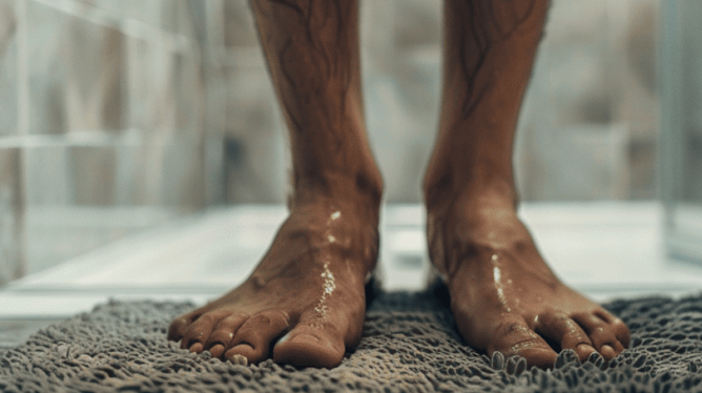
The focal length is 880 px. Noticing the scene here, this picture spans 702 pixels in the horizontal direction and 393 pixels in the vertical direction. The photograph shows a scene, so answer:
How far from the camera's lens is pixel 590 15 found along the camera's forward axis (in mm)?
2700

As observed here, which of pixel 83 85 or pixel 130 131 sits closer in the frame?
pixel 83 85

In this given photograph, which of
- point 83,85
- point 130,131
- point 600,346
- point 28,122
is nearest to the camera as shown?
point 600,346

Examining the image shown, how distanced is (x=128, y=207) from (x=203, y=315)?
1.12m

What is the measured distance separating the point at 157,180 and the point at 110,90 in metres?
0.36

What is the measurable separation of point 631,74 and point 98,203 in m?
1.70

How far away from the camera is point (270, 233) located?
7.08 ft

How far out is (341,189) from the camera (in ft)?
3.13

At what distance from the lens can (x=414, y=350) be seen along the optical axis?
81 centimetres

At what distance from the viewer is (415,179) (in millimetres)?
2670

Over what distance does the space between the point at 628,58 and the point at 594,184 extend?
1.33ft

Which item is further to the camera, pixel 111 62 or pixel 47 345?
pixel 111 62

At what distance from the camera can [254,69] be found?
2742 millimetres

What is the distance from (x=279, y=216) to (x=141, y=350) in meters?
1.65

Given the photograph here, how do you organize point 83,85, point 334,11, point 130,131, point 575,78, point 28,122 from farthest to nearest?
point 575,78 > point 130,131 > point 83,85 > point 28,122 > point 334,11

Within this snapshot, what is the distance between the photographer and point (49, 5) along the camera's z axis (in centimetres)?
149

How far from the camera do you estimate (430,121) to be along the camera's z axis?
8.77 ft

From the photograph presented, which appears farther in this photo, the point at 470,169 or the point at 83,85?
the point at 83,85

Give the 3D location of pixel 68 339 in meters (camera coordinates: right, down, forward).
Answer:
(-0.28, 0.14, 0.88)

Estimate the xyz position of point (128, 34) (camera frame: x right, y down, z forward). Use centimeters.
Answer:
(-48, -35, 196)

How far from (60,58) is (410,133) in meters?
1.33

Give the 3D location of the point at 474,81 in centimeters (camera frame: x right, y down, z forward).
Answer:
(13, -12, 94)

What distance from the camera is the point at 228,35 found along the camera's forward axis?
276 centimetres
